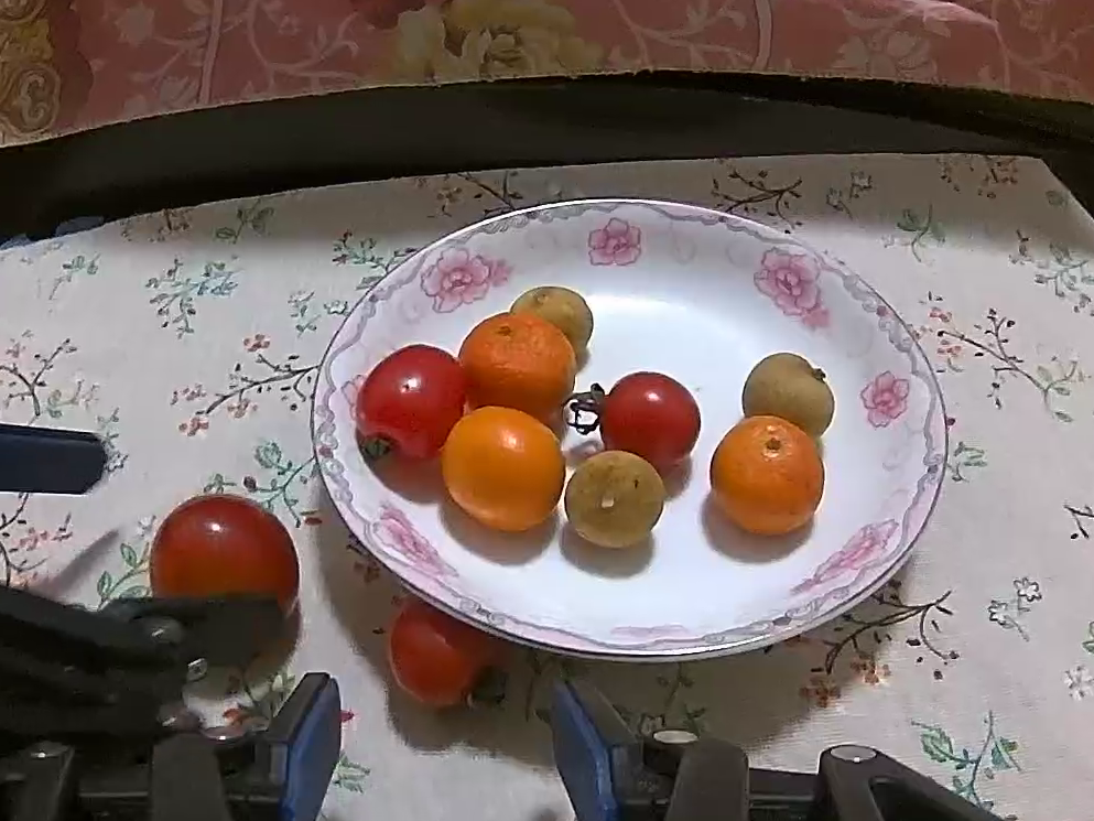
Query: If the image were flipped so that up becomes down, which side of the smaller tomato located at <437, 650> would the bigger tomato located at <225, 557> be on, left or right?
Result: left
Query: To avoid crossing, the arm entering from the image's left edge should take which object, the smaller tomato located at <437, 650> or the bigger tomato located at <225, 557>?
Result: the bigger tomato
